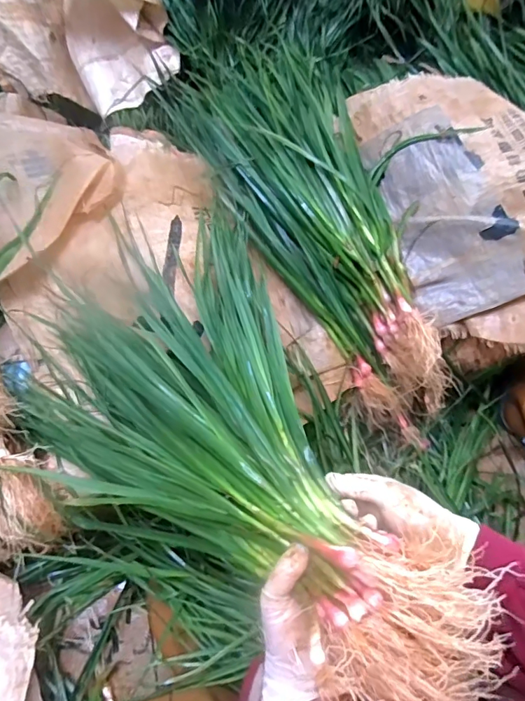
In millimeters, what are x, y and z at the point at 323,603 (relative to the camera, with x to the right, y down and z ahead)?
(45, 190, 341)

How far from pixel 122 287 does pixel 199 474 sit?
0.969ft

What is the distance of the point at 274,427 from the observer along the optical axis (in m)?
0.427

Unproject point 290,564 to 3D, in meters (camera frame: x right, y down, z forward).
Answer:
(0.022, 0.170, 0.361)

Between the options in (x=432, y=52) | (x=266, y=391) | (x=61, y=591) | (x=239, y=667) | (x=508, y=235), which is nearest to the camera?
(x=266, y=391)

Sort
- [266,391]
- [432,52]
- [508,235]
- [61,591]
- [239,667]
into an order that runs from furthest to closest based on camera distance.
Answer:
[432,52], [61,591], [508,235], [239,667], [266,391]

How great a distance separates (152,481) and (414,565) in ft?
0.849

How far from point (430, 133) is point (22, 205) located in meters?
0.592

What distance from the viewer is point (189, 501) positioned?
0.435m

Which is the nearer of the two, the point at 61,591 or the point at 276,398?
the point at 276,398

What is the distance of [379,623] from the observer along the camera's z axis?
1.017 feet

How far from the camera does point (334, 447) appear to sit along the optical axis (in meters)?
0.594

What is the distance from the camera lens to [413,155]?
65.4 cm

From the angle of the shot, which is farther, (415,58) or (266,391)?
(415,58)

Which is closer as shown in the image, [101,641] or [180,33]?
[101,641]

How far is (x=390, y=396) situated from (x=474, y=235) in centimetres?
25.0

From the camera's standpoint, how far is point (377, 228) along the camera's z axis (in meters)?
0.643

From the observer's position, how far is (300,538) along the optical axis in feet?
1.186

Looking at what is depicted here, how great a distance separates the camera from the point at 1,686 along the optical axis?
562 millimetres

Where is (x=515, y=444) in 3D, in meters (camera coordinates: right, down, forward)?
(0.437, 0.161, 0.785)

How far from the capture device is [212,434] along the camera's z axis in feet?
1.429

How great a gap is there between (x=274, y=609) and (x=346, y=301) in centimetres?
42.8

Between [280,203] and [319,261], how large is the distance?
0.337 feet
